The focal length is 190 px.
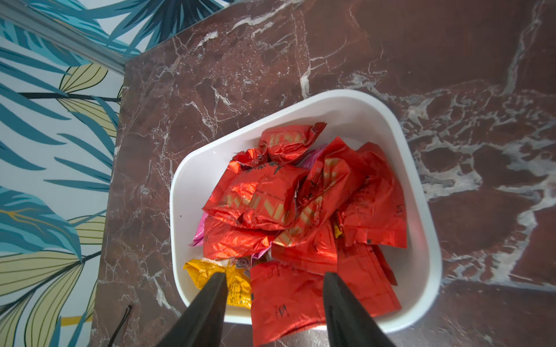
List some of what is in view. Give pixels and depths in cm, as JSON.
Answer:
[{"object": "white storage box", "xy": [421, 210], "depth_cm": 12.2}, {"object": "red tea bag", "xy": [286, 300], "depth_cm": 14.6}]

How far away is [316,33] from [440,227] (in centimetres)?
23.6

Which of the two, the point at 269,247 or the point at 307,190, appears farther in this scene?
the point at 269,247

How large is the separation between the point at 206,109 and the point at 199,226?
18.4 cm

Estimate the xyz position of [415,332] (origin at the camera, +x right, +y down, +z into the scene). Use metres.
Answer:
(0.122, 0.129, 0.166)

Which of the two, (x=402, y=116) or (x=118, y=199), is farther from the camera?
(x=118, y=199)

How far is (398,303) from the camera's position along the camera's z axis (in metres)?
0.126

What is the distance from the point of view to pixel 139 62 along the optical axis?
0.451m

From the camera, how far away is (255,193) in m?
0.155

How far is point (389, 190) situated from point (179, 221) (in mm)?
223

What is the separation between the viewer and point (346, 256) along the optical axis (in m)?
0.153

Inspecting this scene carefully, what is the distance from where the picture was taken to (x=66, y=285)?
43.1cm

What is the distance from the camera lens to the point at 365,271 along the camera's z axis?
0.472ft

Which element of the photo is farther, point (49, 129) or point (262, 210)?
point (49, 129)

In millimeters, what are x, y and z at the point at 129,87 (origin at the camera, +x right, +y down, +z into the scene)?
(-336, -183, 458)

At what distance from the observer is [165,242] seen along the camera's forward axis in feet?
1.095

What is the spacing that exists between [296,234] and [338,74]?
0.177m

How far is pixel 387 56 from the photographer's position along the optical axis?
201 mm
